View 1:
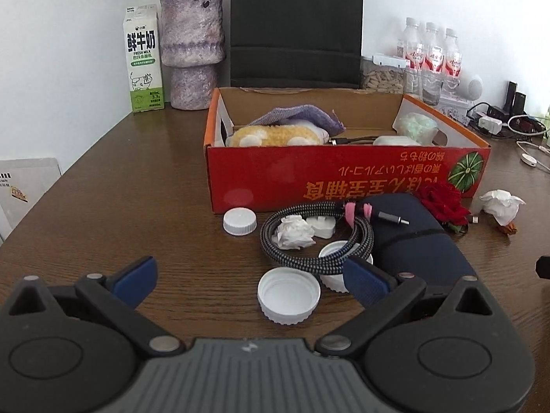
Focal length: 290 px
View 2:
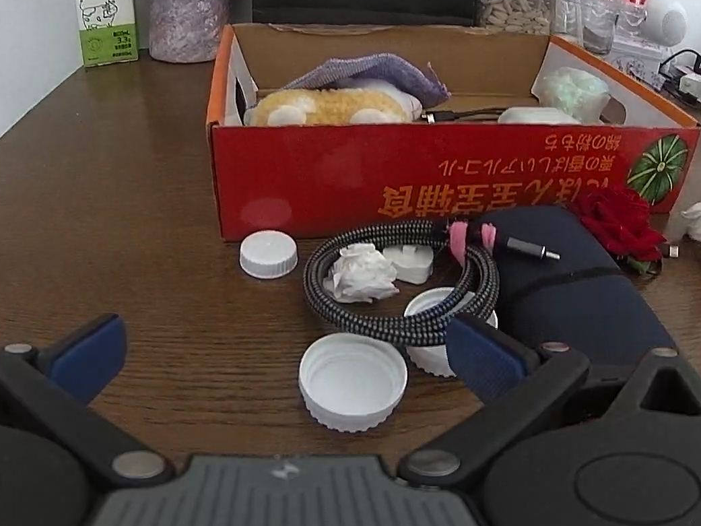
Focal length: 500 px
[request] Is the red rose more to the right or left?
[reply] right
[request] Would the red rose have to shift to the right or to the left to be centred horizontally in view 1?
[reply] left
